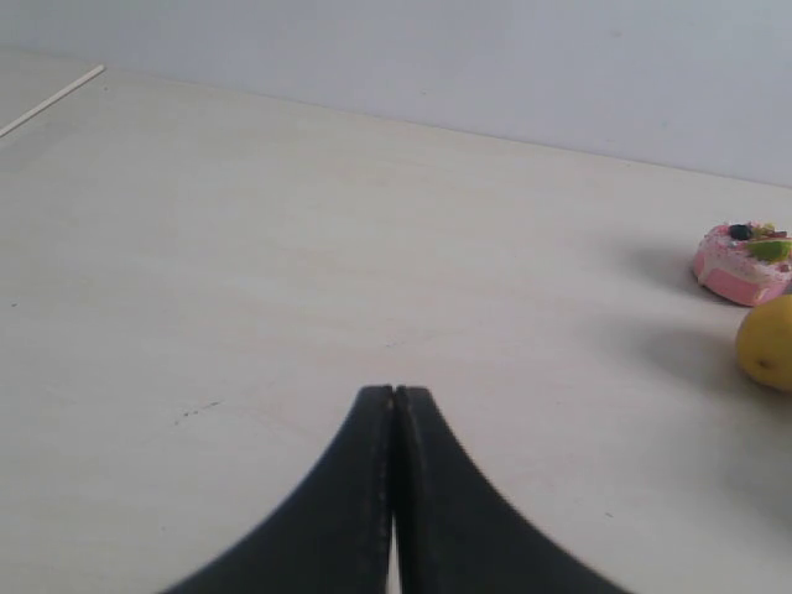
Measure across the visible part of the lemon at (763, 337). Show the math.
Physical size ≈ 4.9 cm
Edge pixels: (763, 305), (763, 385)
Size in the image = 385 − 305 = 80 px
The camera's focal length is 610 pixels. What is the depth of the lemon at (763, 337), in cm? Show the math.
Depth = focal length × physical size / size in the image = 610 × 4.9 / 80 = 37.4 cm
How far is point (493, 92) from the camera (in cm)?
63.9
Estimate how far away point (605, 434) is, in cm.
33.5
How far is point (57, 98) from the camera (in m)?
0.608
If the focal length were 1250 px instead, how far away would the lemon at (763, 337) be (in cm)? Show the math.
Depth = focal length × physical size / size in the image = 1250 × 4.9 / 80 = 76.6 cm
